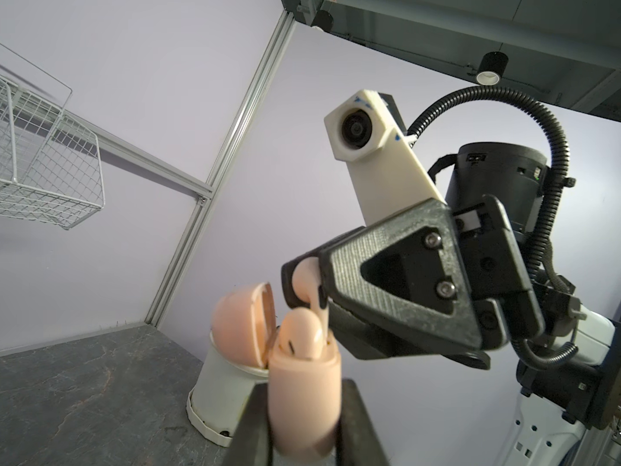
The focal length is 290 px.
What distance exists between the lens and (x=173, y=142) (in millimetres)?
660

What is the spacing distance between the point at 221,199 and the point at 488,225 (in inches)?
31.52

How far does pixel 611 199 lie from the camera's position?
681 millimetres

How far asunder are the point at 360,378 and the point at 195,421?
397mm

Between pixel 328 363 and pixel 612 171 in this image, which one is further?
pixel 612 171

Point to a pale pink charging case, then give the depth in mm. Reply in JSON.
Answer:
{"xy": [303, 372], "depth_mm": 72}

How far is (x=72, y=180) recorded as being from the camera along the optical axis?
0.467 metres

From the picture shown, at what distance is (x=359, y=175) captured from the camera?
0.185 metres

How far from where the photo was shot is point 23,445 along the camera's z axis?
35.7cm

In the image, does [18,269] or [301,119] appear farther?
[301,119]

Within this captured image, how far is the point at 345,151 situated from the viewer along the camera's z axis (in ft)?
0.580

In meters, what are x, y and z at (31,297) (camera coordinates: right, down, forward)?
(-0.505, 0.109, 0.501)

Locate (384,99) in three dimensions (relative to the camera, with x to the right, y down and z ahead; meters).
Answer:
(0.044, -0.075, 0.177)

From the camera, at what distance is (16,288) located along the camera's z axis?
47.2 cm

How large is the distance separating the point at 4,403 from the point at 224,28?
770mm

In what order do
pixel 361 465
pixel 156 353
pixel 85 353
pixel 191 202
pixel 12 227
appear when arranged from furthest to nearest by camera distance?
pixel 191 202 > pixel 156 353 > pixel 85 353 > pixel 12 227 > pixel 361 465

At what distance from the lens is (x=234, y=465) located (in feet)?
0.195

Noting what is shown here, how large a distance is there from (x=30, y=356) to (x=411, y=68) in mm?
1035
